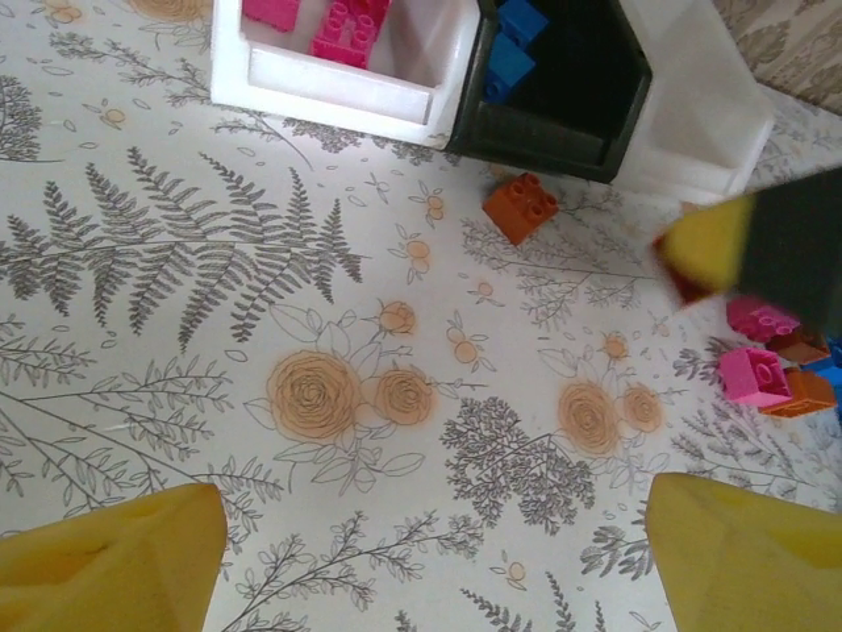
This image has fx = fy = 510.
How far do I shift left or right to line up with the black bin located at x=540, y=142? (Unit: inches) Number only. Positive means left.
-2.6
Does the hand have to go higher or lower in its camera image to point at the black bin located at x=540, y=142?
up
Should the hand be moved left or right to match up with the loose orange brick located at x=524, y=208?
right
